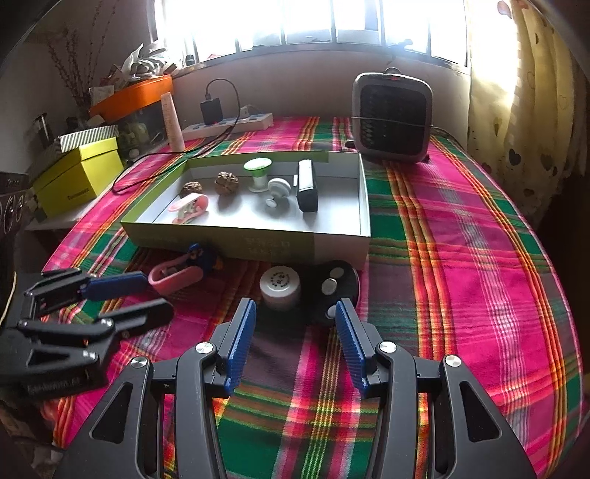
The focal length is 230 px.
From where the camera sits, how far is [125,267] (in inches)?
7.56

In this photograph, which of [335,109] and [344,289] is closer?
[344,289]

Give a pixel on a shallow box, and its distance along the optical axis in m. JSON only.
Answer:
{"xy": [258, 244], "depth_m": 0.164}

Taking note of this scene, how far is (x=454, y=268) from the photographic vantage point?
0.155 meters

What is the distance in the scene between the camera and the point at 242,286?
0.166 metres

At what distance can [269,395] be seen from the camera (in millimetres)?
108

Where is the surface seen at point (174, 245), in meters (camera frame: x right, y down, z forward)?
(-0.110, -0.001, 0.190)

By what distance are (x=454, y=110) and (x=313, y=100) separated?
0.424m

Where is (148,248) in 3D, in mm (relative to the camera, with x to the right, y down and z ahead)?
(-156, 1, 208)

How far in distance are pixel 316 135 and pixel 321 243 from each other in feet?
1.079

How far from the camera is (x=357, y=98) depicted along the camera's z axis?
0.258 metres

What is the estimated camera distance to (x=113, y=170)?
0.405 m

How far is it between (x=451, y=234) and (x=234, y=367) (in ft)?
0.708

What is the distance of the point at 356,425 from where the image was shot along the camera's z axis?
0.091 m

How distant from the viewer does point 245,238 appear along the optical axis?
0.163m

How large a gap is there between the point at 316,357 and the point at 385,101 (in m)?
0.306

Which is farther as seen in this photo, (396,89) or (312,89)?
(312,89)

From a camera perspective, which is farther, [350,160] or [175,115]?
[175,115]
